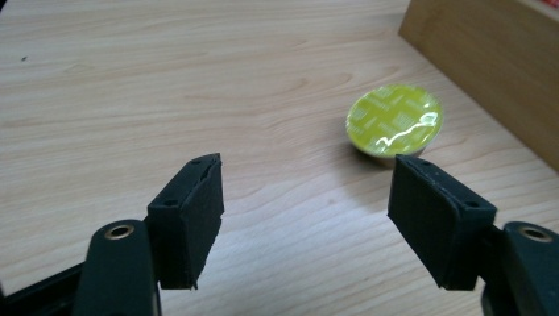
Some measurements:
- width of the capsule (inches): 2.0
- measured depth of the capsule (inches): 6.7
